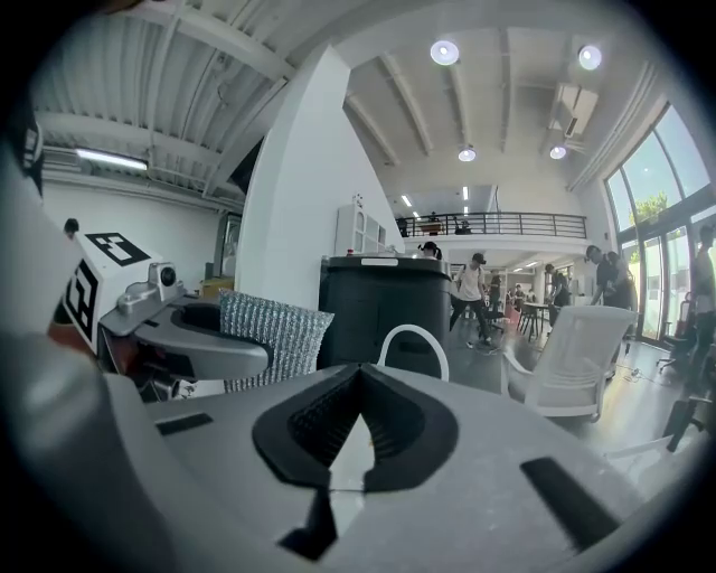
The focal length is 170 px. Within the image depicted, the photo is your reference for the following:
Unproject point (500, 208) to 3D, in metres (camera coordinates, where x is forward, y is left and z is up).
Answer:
(4.428, -4.624, 2.389)

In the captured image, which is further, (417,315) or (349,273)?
(349,273)

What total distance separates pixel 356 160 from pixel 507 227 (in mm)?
5326

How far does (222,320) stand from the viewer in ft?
0.347

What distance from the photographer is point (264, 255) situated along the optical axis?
0.479 metres

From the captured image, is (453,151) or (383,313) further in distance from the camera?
(453,151)

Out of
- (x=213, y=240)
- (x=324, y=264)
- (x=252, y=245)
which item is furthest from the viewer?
(x=213, y=240)

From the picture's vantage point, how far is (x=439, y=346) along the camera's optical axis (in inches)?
12.64

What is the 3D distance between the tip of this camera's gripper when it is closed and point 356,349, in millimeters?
597

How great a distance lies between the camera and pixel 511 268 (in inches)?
176.47

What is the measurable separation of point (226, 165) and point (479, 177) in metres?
6.517

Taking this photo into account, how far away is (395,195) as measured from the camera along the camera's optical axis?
5.752 m

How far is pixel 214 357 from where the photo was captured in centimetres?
8.3

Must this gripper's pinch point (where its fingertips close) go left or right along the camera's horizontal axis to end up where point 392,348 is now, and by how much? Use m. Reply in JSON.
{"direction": "right", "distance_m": 0.122}

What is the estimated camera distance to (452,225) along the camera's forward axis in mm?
5527

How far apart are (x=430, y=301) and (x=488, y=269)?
232.80 inches

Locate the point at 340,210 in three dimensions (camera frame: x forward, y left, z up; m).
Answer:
(2.079, 0.271, 0.898)

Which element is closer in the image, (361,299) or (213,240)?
(361,299)

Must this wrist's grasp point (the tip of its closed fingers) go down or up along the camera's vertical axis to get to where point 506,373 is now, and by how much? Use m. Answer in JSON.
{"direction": "down", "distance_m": 0.481}

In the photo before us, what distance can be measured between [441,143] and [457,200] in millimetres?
2071

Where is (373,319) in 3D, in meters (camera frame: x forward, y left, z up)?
(0.632, -0.044, -0.149)

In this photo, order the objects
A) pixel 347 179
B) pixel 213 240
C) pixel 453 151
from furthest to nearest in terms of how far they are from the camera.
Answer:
pixel 453 151, pixel 213 240, pixel 347 179

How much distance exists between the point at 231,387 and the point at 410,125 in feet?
19.206

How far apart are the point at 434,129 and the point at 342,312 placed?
5764mm

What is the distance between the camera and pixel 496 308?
388.2 cm

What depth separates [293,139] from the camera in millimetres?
493

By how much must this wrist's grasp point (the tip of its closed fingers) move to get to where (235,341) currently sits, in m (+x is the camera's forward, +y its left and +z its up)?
(-0.009, 0.081, 0.010)
